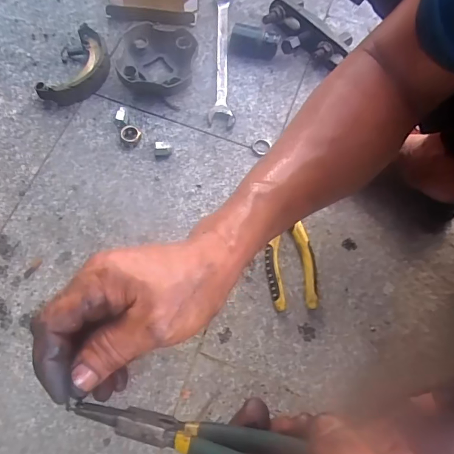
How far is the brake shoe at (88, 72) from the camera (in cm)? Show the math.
Edge pixels: (95, 31), (44, 100)
Actual span parallel to the image plane ≈ 13.3 cm
Apparent span = √((95 − 44)² + (100 − 31)²) = 86 px
Focal length ≈ 380 px
Distance from the camera = focal length × actual span / apparent span = 380 × 13.3 / 86 = 58.8 cm
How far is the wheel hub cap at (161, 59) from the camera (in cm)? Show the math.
Edge pixels: (115, 59), (194, 59)
Actual span parallel to the image plane ≈ 12.2 cm
Apparent span = 194 − 115 = 79 px
Distance from the camera = focal length × actual span / apparent span = 380 × 12.2 / 79 = 58.7 cm
